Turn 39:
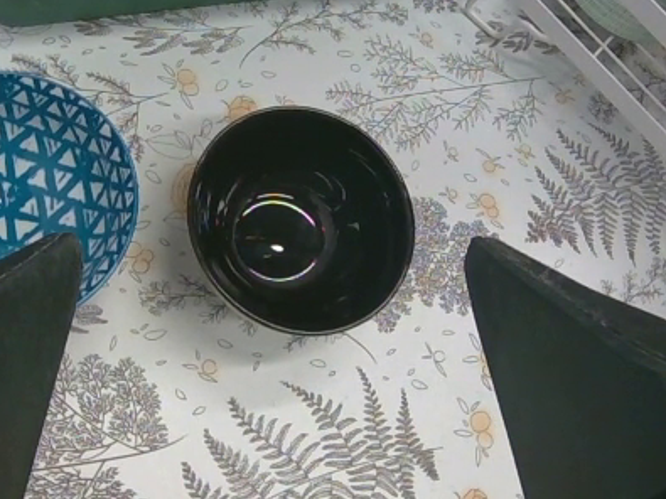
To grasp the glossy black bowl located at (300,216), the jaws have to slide right.
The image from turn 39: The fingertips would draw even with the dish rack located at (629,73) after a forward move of 25.7 cm.
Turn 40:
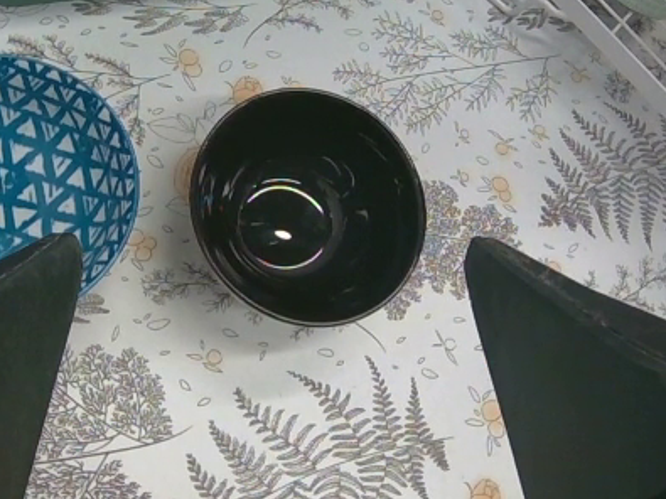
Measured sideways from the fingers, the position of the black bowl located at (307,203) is 1.6 cm to the right.
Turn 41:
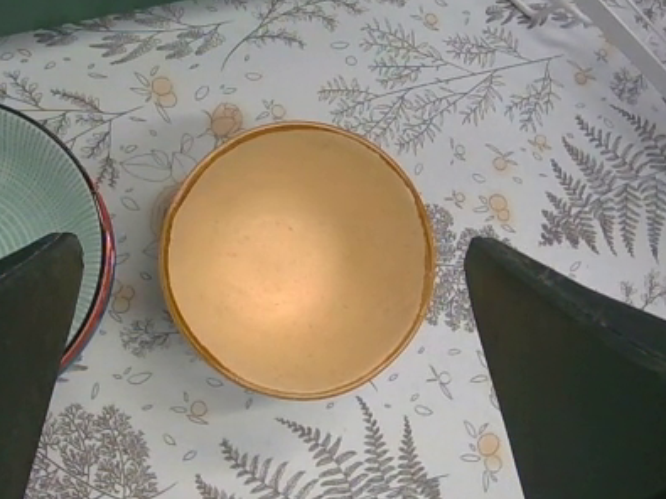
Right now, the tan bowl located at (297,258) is 17.1 cm from the gripper tips.
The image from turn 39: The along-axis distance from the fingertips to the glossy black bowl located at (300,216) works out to 13.0 cm.
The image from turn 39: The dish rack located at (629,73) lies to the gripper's right.
